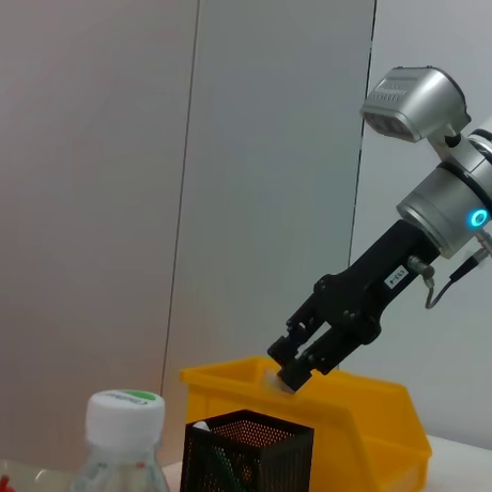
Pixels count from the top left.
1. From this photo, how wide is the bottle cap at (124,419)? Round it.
3 cm
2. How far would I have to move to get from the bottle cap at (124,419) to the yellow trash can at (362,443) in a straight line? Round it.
31 cm
